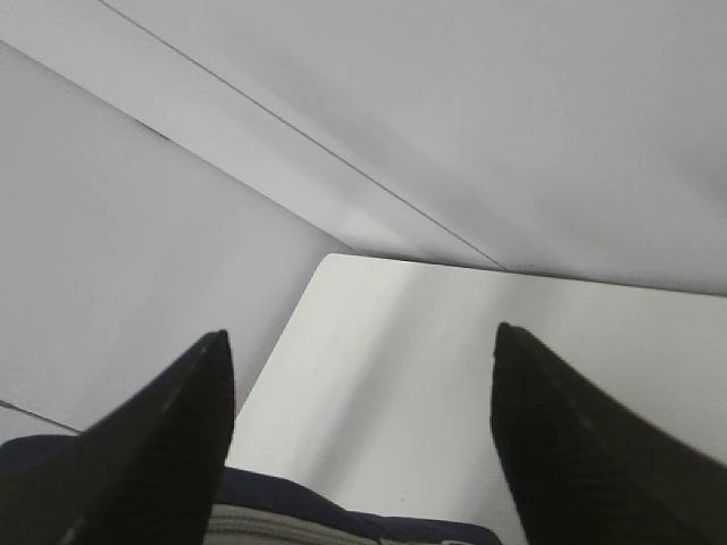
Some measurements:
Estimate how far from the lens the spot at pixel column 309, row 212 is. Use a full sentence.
Relative to the camera, the spot at pixel column 309, row 212 sits at a depth of 66.6 centimetres.
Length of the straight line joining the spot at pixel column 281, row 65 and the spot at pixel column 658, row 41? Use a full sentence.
The spot at pixel column 281, row 65 and the spot at pixel column 658, row 41 sit about 17.0 centimetres from each other.
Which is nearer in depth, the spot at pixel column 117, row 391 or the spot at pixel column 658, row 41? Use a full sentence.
Depth-wise, of the spot at pixel column 117, row 391 and the spot at pixel column 658, row 41, the nearer is the spot at pixel column 658, row 41.
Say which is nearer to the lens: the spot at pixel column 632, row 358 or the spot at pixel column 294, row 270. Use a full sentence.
Comparing the spot at pixel column 632, row 358 with the spot at pixel column 294, row 270, the nearer to the camera is the spot at pixel column 632, row 358.
